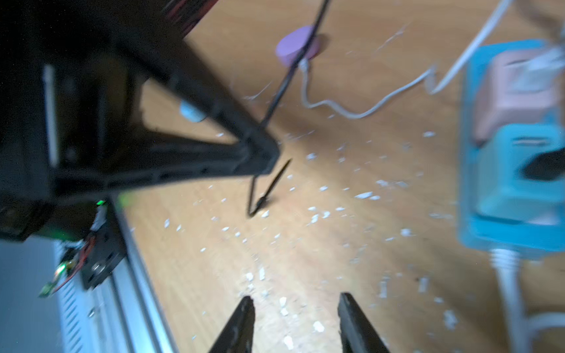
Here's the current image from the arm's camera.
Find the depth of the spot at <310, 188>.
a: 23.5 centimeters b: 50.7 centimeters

a

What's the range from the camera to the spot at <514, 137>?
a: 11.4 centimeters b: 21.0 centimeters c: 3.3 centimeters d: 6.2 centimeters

a

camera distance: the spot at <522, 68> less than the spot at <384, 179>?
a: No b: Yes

b

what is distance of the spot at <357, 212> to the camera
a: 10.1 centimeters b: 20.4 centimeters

b

